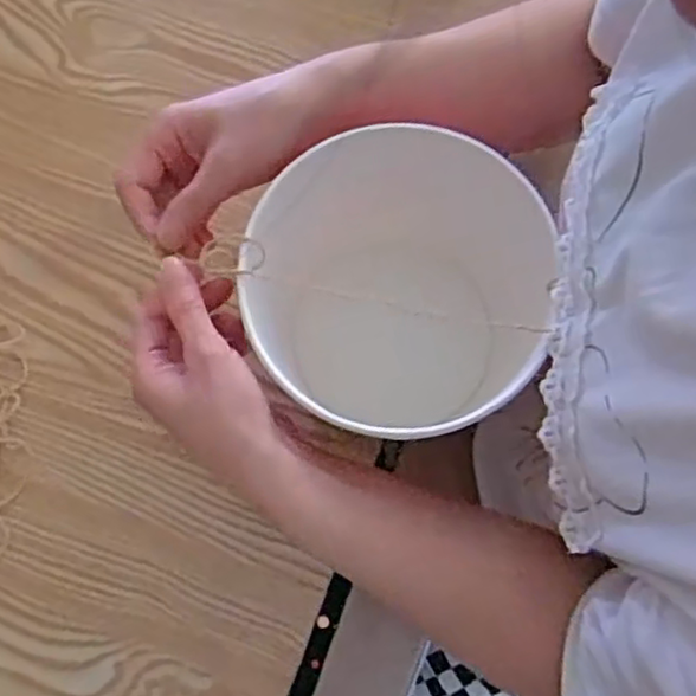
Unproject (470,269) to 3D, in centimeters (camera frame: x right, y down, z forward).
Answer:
(8.1, -5.2, 53.5)

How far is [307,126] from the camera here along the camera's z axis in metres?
0.43

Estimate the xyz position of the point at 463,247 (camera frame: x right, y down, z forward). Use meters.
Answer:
(0.076, -0.066, 0.535)

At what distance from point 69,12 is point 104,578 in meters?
0.41

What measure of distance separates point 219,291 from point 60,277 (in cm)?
16.2

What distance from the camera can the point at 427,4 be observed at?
60.8 centimetres

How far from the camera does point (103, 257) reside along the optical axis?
1.814 feet

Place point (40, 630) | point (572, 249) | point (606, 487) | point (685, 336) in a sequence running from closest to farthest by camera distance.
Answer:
point (685, 336) < point (606, 487) < point (572, 249) < point (40, 630)

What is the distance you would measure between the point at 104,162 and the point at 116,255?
2.81 inches

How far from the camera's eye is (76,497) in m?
0.51

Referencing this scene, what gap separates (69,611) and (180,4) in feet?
1.42

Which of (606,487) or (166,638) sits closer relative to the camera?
(606,487)

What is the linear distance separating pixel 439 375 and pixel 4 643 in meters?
0.32

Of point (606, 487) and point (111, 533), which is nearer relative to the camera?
point (606, 487)

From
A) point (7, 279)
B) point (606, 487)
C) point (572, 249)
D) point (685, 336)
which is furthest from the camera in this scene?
point (7, 279)

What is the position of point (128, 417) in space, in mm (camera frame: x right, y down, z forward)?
(-144, 45, 526)

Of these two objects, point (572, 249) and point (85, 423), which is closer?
point (572, 249)

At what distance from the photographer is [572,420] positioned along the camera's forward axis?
35.7 centimetres

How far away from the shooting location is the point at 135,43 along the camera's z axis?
1.955 ft

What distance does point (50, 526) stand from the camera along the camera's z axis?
1.655ft

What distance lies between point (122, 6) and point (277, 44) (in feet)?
0.39

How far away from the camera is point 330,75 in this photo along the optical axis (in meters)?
0.43

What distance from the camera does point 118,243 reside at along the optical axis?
0.55 meters
